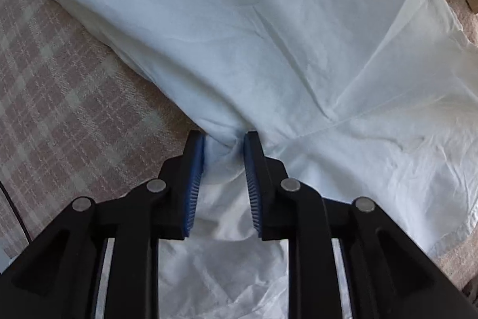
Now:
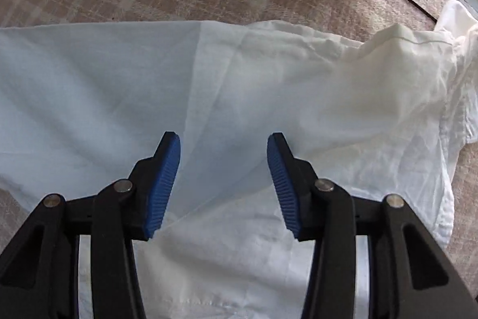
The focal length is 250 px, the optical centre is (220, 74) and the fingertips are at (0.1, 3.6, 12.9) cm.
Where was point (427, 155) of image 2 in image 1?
out of view
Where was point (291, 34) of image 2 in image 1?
[451, 11]
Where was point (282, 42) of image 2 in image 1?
[445, 13]
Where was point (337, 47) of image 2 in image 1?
[465, 39]
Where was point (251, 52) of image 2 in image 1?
[432, 7]
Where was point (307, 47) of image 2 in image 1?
[451, 27]
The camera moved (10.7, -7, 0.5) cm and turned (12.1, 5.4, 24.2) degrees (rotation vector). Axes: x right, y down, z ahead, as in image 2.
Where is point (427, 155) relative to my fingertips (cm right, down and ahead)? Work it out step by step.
Match in image 1: out of view, so can't triangulate
Depth ~ 15.4 cm
Right of the camera ~ 18.1 cm
Down from the camera ~ 7.1 cm
From the fingertips = (right, down, depth) - fingertips = (18.1, 7.1, 15.4) - (0.1, 3.6, 12.9) = (18.0, 3.5, 2.5) cm
Between the fingers? no
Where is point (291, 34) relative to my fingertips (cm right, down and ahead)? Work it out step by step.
Match in image 1: (451, 11)
Lens distortion: too large to triangulate
Depth ~ 19.0 cm
Right of the camera ~ 5.6 cm
Down from the camera ~ -3.2 cm
From the fingertips = (right, down, depth) - fingertips = (5.6, -3.2, 19.0) - (0.1, 3.6, 12.9) = (5.5, -6.8, 6.1) cm
Between the fingers? no
